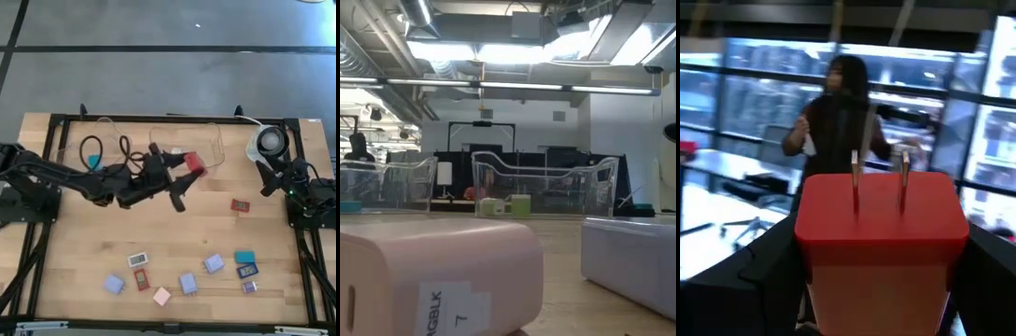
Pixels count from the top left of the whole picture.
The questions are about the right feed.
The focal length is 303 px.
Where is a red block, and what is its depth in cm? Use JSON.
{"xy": [881, 247], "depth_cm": 8.0}
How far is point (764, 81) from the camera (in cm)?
365.4
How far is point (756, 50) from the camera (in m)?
3.629
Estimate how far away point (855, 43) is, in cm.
315.1
